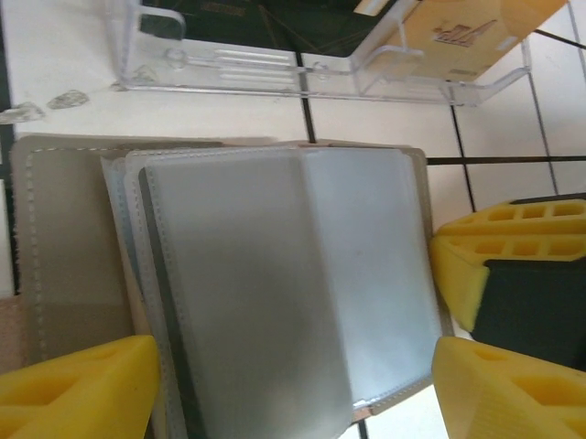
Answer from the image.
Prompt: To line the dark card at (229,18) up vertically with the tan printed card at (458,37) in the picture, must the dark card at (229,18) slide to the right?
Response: yes

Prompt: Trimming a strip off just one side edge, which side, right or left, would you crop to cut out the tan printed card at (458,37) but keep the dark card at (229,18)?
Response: right

